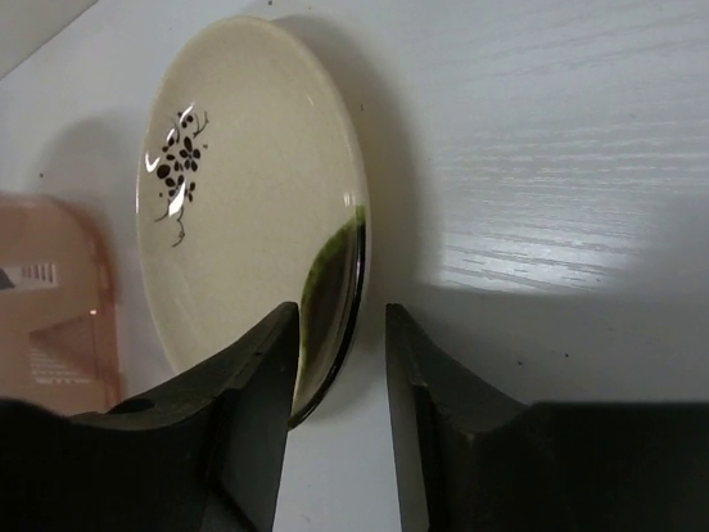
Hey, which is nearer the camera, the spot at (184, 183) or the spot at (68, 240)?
the spot at (184, 183)
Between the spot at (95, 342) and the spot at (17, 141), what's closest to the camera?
the spot at (95, 342)
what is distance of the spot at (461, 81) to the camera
0.129 m
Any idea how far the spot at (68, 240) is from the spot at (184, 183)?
0.116 m
